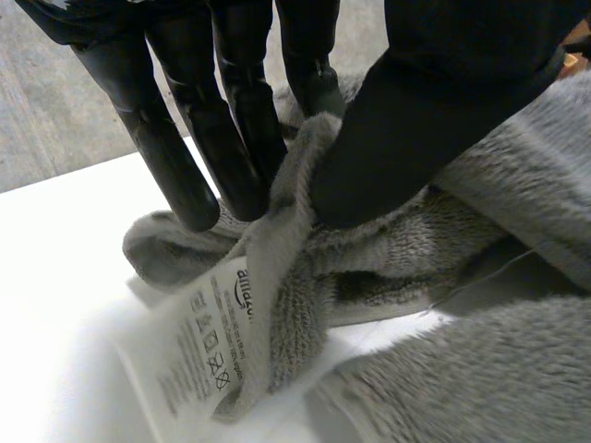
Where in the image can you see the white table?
(55, 278)

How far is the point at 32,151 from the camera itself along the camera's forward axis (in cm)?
49.7

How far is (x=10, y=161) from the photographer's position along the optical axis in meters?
0.48

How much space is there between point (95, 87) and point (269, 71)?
0.35 metres

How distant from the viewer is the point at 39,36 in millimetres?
477

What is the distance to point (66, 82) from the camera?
508 mm

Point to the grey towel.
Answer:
[526, 222]

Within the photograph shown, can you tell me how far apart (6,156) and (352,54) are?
0.78 meters

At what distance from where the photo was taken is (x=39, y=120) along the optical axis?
49.5 centimetres

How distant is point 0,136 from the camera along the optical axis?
0.47 meters

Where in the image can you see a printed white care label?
(208, 346)

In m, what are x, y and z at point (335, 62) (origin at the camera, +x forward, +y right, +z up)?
(0.896, 0.097, 0.404)

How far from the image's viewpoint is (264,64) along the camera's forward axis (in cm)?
74.3

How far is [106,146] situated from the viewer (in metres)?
0.56

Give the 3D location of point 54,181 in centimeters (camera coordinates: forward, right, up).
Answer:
(48.8, -32.9, 5.9)
